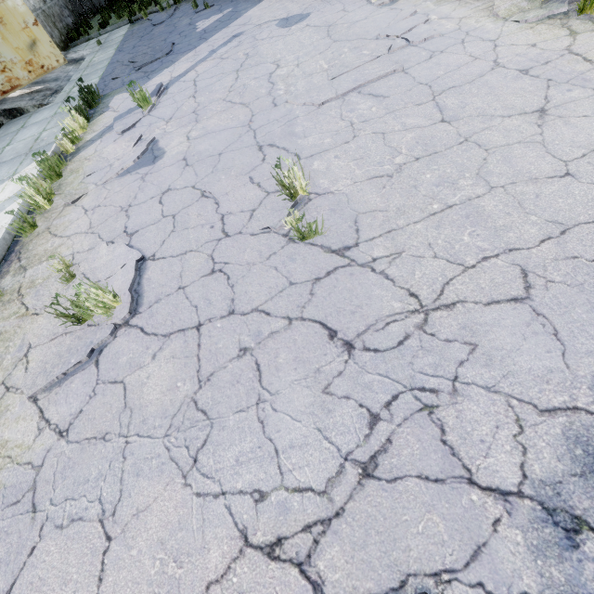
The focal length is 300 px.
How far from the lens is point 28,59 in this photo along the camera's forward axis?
8.57 m

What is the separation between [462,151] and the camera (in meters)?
3.03

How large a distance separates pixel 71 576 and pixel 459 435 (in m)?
2.48

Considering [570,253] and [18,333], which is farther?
[18,333]

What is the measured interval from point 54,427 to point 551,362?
143 inches

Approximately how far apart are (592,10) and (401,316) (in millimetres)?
5179

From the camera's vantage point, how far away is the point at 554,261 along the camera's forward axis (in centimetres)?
214

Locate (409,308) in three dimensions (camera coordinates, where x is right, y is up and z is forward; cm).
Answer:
(84, -9, 222)

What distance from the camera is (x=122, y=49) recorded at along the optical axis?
10.3m

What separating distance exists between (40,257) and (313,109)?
4.31m

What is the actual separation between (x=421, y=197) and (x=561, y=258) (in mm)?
1195

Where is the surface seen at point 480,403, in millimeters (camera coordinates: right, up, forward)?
(1092, -633, 1770)

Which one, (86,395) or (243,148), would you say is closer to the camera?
(86,395)

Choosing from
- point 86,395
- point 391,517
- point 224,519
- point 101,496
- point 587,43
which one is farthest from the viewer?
point 587,43

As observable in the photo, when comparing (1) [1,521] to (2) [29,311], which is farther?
(2) [29,311]

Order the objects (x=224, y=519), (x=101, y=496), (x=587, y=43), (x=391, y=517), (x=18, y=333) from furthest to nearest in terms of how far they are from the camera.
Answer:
(x=587, y=43), (x=18, y=333), (x=101, y=496), (x=224, y=519), (x=391, y=517)

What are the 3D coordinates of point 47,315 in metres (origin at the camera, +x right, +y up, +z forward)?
(-2.70, -0.20, 3.22)

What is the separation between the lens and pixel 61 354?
285 cm

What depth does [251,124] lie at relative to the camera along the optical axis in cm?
458

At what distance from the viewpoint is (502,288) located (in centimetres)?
213

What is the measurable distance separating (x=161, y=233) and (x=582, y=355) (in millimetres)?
3957

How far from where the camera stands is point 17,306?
3484 mm

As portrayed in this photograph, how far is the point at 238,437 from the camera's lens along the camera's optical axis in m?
2.01
